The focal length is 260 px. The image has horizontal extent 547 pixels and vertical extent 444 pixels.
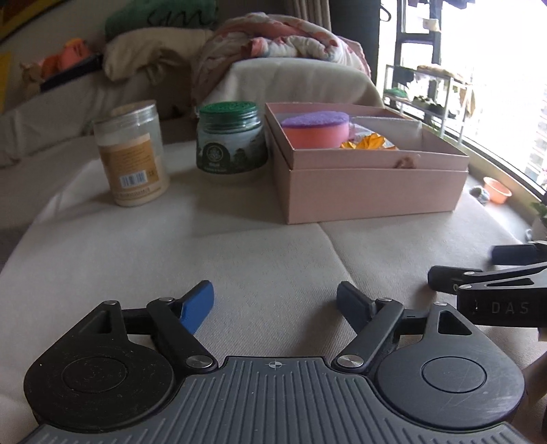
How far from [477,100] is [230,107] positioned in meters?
2.373

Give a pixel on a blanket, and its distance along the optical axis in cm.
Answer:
(274,37), 50.0 cm

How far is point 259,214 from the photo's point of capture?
0.232 m

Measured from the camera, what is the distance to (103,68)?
27.41 inches

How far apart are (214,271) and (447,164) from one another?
232 millimetres

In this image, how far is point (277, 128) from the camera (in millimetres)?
234

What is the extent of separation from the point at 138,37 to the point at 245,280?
3.248ft

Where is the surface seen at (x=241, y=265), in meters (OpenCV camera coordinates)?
(-0.024, 0.029, 0.183)

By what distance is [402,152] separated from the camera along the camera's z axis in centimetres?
19.2

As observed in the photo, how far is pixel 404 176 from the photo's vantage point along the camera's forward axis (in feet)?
0.672

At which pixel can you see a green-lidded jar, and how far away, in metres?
(230, 138), 0.245 metres

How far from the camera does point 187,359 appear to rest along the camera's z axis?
0.061 metres

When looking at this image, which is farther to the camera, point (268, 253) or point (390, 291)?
point (268, 253)

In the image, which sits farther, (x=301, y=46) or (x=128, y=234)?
(x=301, y=46)

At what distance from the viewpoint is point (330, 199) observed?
0.209 meters

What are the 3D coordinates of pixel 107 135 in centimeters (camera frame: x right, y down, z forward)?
(-16.0, -8.7, 19.7)

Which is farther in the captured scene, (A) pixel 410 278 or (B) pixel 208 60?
(B) pixel 208 60

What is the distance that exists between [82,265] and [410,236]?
291 millimetres

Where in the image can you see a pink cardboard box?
[372,191]

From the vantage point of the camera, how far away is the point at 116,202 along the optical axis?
0.817 feet

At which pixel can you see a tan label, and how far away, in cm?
(131, 154), 21.4 cm
